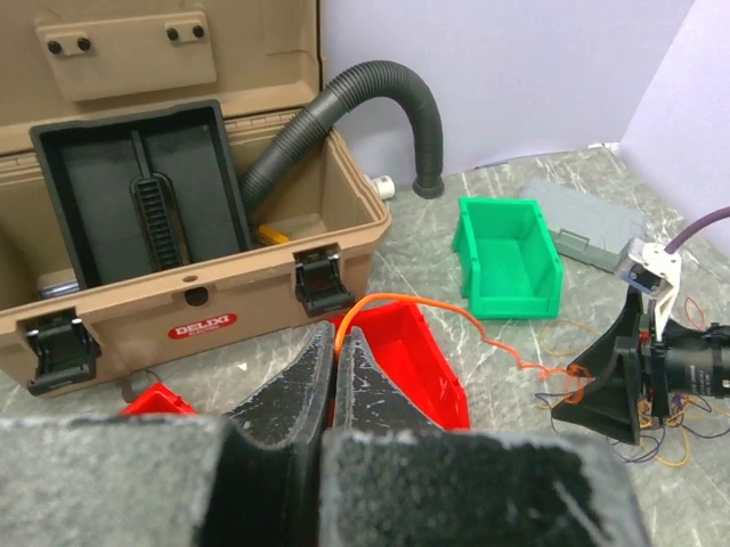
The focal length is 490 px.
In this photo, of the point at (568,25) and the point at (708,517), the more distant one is the point at (568,25).
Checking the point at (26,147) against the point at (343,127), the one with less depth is the point at (26,147).
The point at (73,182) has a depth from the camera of 0.57m.
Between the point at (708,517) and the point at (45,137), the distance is 0.84m.
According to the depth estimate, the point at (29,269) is 0.63m from the camera.
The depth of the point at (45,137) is 0.53m.
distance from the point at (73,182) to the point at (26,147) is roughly 0.07m
